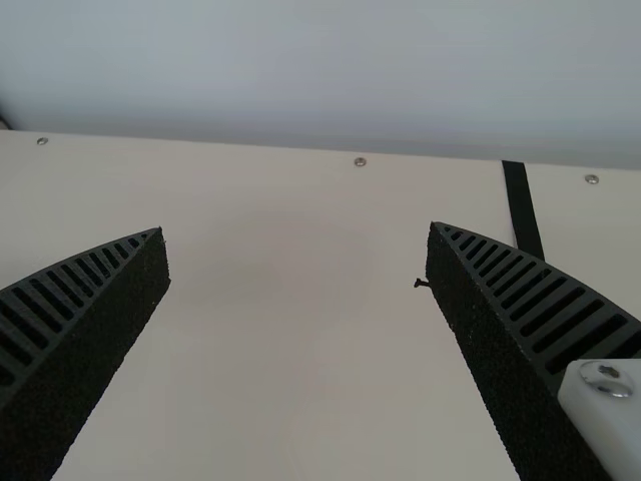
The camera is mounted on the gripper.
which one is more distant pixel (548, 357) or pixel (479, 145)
Pixel (479, 145)

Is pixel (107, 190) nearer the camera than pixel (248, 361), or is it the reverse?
Pixel (248, 361)

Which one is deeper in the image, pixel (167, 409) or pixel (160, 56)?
Pixel (160, 56)

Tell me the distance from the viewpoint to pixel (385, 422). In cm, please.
30.2 cm

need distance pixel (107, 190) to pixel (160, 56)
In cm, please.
18.1 cm

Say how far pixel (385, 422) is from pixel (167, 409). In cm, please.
17.5 cm

